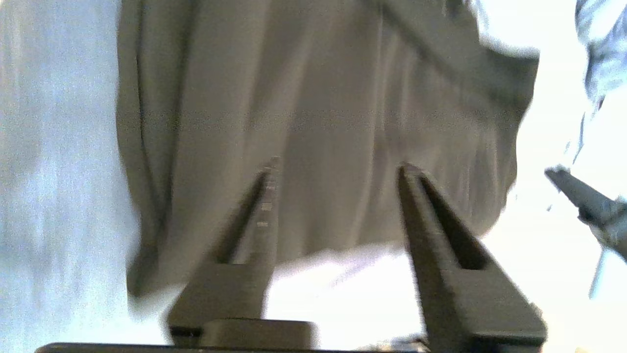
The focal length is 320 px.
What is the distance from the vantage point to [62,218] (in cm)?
20.5

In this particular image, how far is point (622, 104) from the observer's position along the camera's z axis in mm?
1123

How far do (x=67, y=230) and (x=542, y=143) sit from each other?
3.251ft

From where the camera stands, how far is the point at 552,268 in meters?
1.052

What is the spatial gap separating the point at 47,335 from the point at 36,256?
5.3 cm

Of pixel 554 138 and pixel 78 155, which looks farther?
pixel 554 138

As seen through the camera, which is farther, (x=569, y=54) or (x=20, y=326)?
(x=569, y=54)

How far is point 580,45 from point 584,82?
0.125 metres

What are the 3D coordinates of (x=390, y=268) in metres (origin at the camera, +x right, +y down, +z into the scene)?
(0.102, 0.116, 0.416)

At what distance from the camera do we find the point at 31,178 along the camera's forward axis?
193 millimetres

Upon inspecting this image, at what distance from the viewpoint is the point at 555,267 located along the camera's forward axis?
1.061 meters

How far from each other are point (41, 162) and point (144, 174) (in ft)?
0.194

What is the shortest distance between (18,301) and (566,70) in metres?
1.149

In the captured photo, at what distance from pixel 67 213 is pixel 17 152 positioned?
4.6 centimetres

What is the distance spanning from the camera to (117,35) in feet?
0.686

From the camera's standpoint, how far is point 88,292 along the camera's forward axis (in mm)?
213

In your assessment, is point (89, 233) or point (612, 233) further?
point (612, 233)

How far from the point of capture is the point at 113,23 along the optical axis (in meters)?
0.208

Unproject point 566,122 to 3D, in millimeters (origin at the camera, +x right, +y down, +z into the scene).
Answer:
(733, -168, 907)

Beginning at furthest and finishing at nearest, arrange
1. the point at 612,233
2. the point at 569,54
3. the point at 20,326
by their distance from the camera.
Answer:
the point at 569,54
the point at 612,233
the point at 20,326

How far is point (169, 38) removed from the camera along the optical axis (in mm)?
211

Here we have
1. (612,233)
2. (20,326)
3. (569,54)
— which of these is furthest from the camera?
(569,54)

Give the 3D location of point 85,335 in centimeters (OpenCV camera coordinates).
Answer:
(-15.5, 10.5, 21.3)
